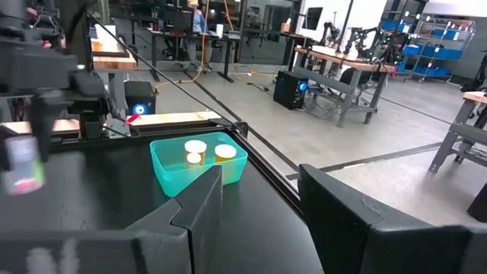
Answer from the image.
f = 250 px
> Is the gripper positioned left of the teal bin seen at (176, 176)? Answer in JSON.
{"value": false}
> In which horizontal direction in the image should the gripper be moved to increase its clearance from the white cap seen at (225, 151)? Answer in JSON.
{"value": "right"}
